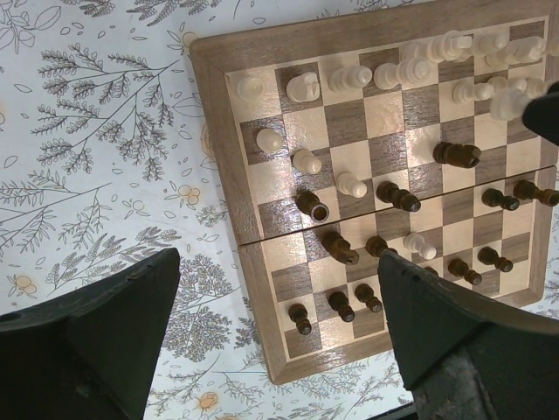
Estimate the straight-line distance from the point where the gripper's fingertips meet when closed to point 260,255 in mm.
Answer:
118

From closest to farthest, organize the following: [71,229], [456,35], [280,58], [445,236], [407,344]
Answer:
[407,344] → [456,35] → [280,58] → [71,229] → [445,236]

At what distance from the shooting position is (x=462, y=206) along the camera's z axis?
0.292 meters

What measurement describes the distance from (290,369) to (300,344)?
0.090 ft

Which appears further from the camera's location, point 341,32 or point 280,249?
point 280,249

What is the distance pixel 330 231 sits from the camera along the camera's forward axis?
272mm

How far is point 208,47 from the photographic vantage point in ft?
0.712

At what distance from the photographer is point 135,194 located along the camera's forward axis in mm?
258

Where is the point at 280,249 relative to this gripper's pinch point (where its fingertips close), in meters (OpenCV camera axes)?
(0.002, 0.009, 0.119)

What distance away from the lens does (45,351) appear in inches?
2.58

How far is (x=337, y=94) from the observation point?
0.242 metres

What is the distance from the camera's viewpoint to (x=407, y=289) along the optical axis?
0.114 meters

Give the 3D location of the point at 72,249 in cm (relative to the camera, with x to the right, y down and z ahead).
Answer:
(-16.1, 2.8, 26.0)

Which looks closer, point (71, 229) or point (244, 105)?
point (244, 105)

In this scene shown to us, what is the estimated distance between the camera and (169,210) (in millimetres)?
267

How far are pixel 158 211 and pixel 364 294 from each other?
18.2cm

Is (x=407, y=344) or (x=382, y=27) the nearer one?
(x=407, y=344)

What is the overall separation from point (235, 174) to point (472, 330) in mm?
192

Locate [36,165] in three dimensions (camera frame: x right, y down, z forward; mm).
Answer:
(-173, -33, 238)

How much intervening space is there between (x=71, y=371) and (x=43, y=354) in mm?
11

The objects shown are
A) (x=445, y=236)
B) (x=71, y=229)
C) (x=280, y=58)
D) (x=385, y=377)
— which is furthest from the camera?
(x=385, y=377)

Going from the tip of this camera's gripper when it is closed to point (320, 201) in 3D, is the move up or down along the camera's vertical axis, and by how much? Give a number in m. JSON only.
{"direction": "up", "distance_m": 0.028}

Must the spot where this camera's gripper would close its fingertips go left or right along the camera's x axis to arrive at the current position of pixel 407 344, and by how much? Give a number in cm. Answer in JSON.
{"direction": "right", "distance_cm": 4.4}

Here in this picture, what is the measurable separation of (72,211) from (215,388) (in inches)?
8.16

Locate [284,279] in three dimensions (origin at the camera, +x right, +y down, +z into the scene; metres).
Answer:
(0.003, 0.054, 0.276)

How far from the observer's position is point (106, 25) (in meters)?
0.223

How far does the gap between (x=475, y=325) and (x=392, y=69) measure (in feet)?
0.650
